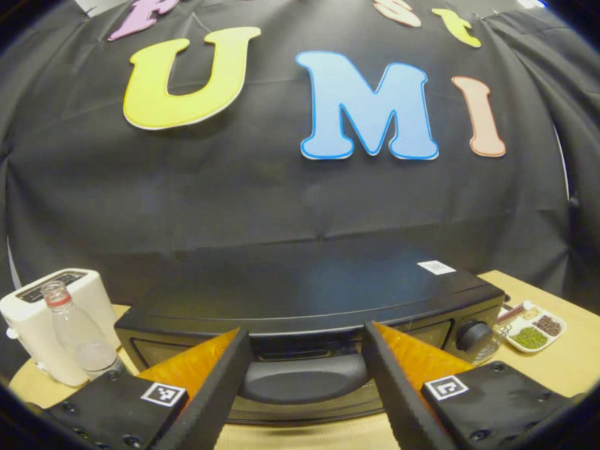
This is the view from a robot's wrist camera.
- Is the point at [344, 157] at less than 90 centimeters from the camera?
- yep
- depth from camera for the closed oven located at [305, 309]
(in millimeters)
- 183 millimeters
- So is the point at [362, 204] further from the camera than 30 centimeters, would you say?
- yep
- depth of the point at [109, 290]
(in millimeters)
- 463 millimeters
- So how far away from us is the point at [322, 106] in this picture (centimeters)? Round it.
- 49 centimeters
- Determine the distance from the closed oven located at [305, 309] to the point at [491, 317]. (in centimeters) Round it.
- 19 centimeters
